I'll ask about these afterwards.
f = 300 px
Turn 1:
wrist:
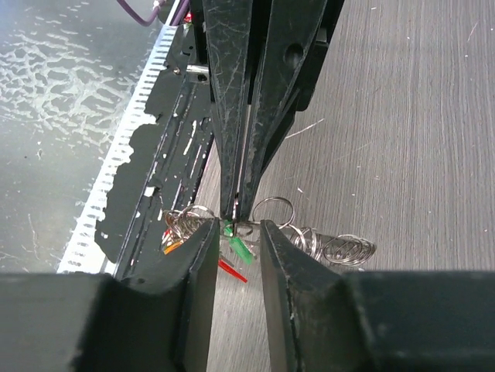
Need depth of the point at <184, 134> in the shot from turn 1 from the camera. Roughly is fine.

0.38 m

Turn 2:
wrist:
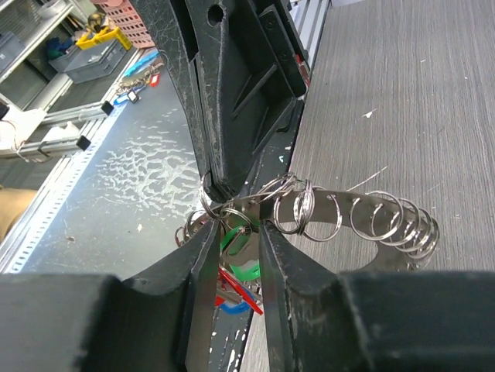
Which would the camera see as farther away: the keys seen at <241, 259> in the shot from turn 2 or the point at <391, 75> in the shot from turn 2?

the point at <391, 75> in the shot from turn 2

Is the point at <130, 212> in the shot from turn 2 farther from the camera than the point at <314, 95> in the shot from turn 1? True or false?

true

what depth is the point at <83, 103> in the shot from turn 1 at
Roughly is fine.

0.42 m

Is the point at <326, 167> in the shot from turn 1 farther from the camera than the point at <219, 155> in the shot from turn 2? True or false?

true

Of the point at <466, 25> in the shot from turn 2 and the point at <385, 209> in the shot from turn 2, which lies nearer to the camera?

the point at <385, 209> in the shot from turn 2

